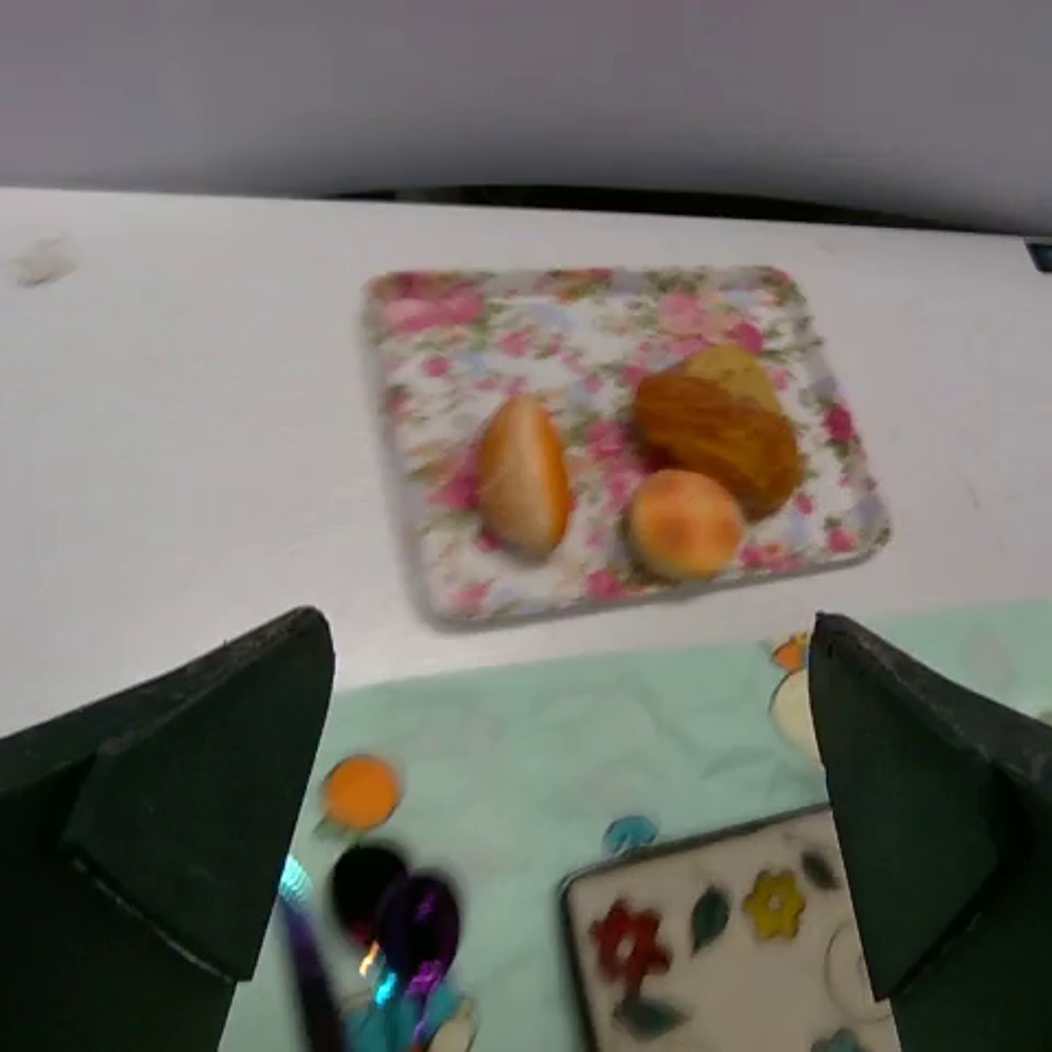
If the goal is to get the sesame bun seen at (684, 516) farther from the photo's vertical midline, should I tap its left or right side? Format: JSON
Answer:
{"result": "left"}
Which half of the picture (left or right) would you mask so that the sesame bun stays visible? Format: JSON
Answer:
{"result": "left"}
